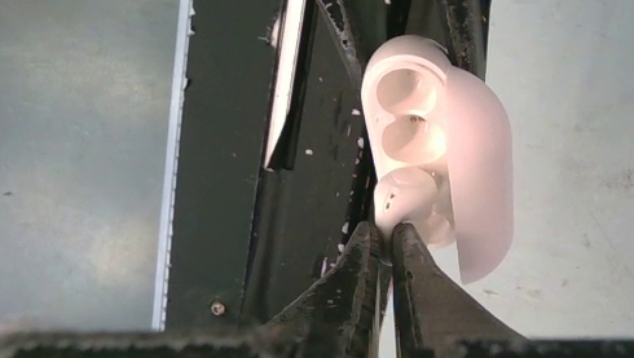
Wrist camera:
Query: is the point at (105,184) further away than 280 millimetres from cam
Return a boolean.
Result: true
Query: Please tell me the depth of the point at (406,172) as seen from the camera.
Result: ~14.5 centimetres
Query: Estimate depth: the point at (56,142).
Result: ~40.9 centimetres
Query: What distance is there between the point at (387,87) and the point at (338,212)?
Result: ~19.9 centimetres
